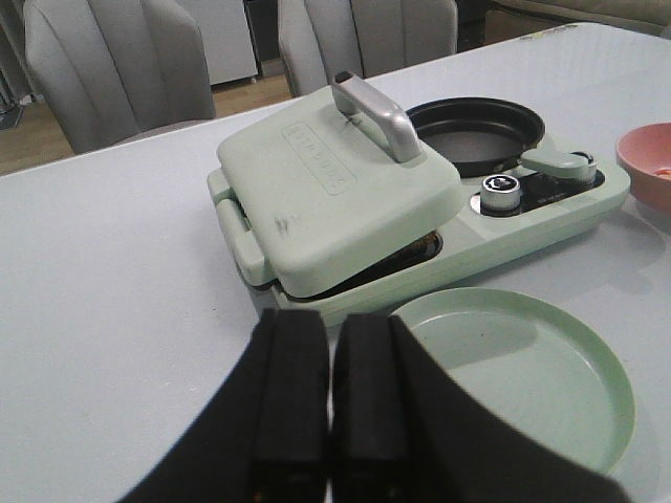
depth of the spot at pixel (42, 339)
A: 22.9 cm
B: 10.8 cm
C: 103.0 cm
D: 48.5 cm
-> D
Which is the closer of the two, the spot at pixel (492, 335) or the spot at pixel (284, 31)?
A: the spot at pixel (492, 335)
B: the spot at pixel (284, 31)
-> A
what depth is the spot at pixel (379, 301) at
A: 41.8 cm
B: 89.7 cm
C: 192.4 cm
-> A
Need depth of the spot at pixel (263, 224) from the camera.
A: 202.7 cm
B: 42.4 cm
C: 71.5 cm
D: 120.4 cm
-> B
Which of the two, the spot at pixel (71, 319) or the spot at pixel (65, 217), is further from the camera?
A: the spot at pixel (65, 217)
B: the spot at pixel (71, 319)
-> A
How far are the spot at pixel (492, 335) and the spot at pixel (263, 224) from each other?
A: 37.4 cm
B: 20.6 cm
-> B
